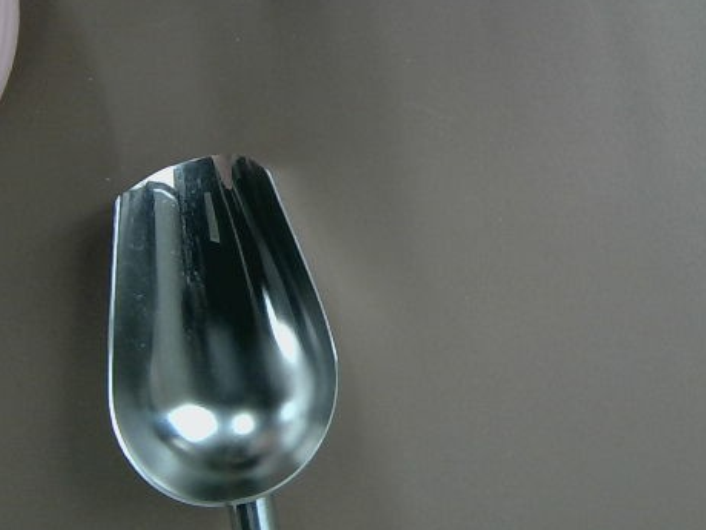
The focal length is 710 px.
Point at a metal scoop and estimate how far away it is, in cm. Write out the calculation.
Location: (223, 360)
Opposite edges: (223, 155), (223, 504)
Span in the image = 504 − 155 = 349 px
True span ≈ 15.0 cm
Distance from the camera = focal length × true span / span in the image = 710 × 15.0 / 349 = 30.5 cm
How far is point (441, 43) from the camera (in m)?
0.332
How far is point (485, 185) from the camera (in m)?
0.333
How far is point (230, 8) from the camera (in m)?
0.331
